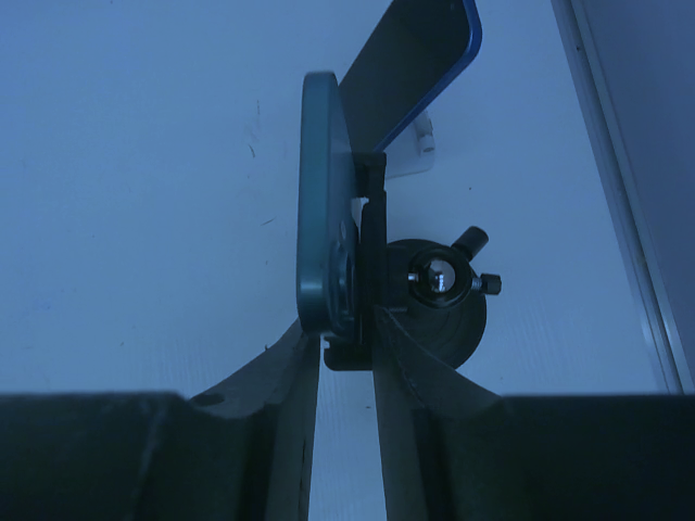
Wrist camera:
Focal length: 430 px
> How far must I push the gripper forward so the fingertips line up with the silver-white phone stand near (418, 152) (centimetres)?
22.5
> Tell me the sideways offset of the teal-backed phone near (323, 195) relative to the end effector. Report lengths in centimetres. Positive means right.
-0.5
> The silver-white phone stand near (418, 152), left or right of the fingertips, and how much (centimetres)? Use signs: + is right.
6.1
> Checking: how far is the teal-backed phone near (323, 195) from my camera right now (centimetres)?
10.2
